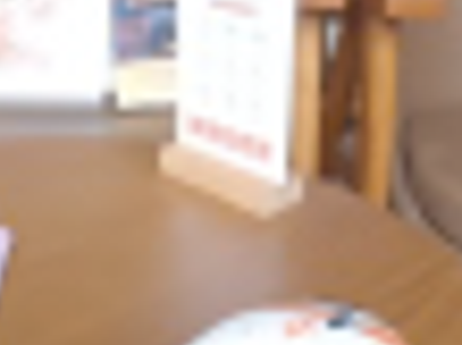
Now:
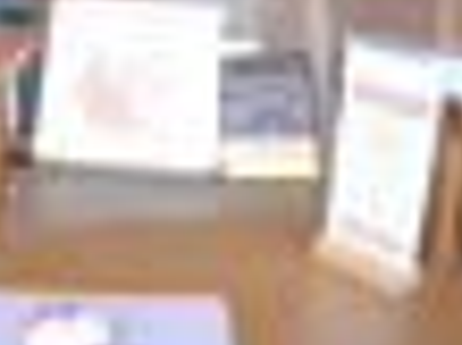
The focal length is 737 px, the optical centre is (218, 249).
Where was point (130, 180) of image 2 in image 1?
[4, 115]
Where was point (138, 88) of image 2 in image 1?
[20, 13]
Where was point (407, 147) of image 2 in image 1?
[262, 7]
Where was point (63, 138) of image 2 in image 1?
out of view
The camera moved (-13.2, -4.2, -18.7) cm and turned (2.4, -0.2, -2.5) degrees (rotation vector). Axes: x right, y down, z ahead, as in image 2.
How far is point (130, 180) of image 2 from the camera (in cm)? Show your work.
In image 1: (4, 115)
Lens distortion: too large to triangulate
Depth: about 110.3 cm
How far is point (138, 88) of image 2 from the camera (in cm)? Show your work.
In image 1: (20, 13)
Lens distortion: too large to triangulate
Depth: about 117.1 cm
